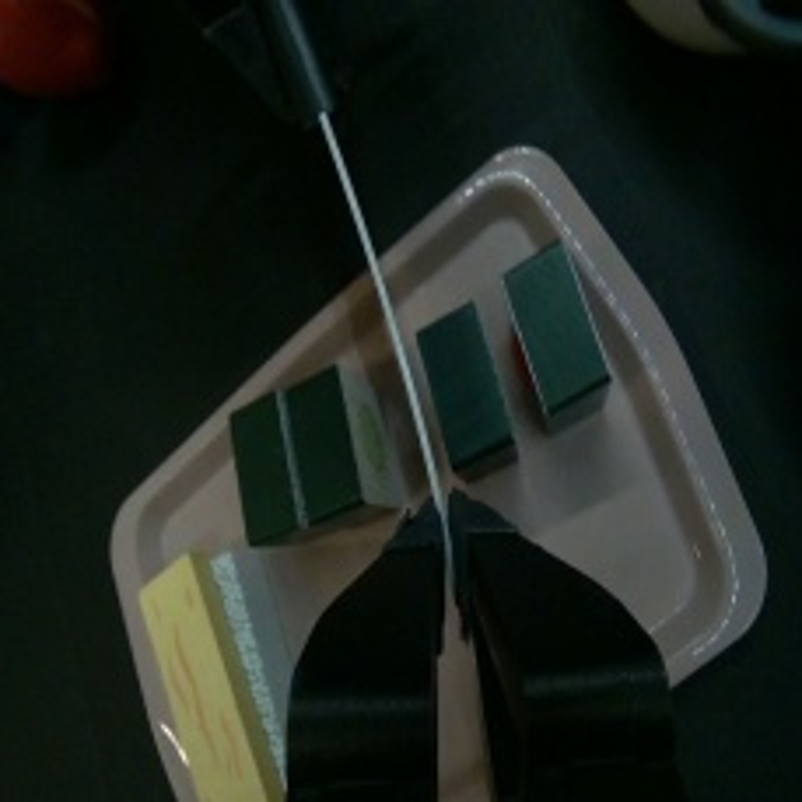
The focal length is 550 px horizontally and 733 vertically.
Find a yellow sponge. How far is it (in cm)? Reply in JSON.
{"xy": [222, 740], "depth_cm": 18.8}
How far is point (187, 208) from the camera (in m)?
0.260
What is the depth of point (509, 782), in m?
0.103
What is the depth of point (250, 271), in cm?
24.6
